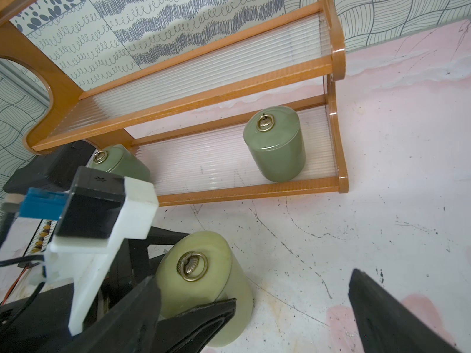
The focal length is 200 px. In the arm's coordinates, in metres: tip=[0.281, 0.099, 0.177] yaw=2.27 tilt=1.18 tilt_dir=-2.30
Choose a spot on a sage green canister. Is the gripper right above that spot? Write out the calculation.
Sage green canister: pixel (272, 129)
Spot straight below the gripper: (303, 321)
Error right in the picture ≈ 0.006 m (measured parallel to the ground, though from here the point appears left of the landing spot)
Error up in the picture ≈ 0.170 m
Picture right, in the arm's axes = (cos(yaw), sin(yaw)) = (cos(2.27), sin(2.27)) = (-0.644, 0.765)
Picture up, in the arm's axes = (-sin(yaw), cos(yaw)) = (-0.765, -0.644)
Move = error right · picture right + error up · picture up = 0.006 · (-0.644, 0.765) + 0.170 · (-0.765, -0.644) = (-0.134, -0.105) m
New position = tip + move = (0.281, 0.099) + (-0.134, -0.105) = (0.147, -0.006) m
Distance to move = √((-0.134)² + (-0.105)²) = 0.170 m
Lined up (within 0.02 m)? 0.170 ≥ 0.02, so no
